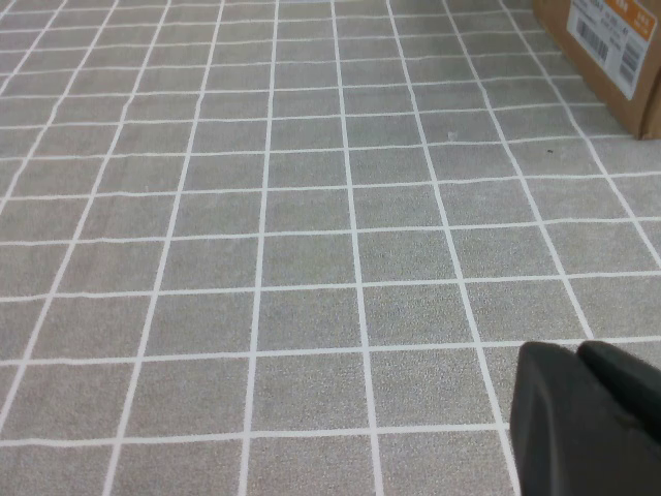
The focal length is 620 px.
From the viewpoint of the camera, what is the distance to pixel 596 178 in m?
0.35

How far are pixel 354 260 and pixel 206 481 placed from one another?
12.8 centimetres

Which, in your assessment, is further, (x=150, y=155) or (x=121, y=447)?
(x=150, y=155)

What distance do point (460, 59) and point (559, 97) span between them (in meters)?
0.08

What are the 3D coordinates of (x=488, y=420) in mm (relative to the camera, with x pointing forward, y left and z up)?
(241, -61, -60)

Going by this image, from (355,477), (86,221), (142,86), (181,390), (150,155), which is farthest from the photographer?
(142,86)

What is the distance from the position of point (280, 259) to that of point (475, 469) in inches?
5.40

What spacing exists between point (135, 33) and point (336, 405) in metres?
0.39

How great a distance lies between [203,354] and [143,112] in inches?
8.59

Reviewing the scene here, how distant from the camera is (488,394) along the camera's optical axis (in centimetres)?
24.9

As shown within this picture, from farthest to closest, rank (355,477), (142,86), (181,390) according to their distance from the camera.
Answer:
(142,86) > (181,390) > (355,477)

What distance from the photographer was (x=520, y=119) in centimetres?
40.0

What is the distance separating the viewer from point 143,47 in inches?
19.46

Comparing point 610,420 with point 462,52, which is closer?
point 610,420

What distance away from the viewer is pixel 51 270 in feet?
1.02

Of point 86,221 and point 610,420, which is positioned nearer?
point 610,420

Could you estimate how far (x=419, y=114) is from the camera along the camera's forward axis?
40.9cm

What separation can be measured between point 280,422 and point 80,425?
7.8cm

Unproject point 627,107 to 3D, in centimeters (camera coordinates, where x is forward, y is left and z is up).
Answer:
(38.3, -18.2, 9.4)

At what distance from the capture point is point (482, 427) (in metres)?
0.24

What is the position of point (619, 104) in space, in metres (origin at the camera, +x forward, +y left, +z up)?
(0.392, -0.181, 0.098)

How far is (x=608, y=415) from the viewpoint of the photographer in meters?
0.08

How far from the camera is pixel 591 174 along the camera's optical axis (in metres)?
0.35
